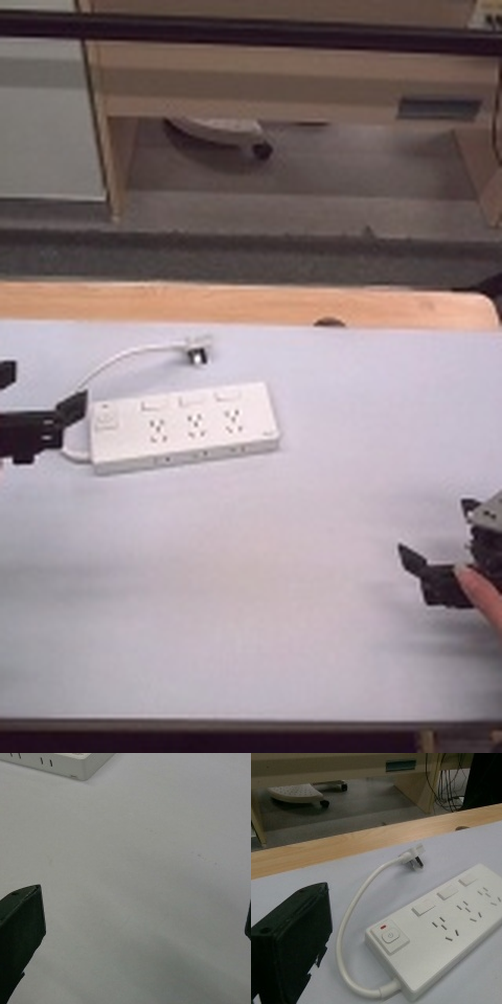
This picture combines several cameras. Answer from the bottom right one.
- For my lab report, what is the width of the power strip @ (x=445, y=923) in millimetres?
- It measures about 86 millimeters.
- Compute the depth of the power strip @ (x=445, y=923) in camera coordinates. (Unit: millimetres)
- 269 millimeters or so.
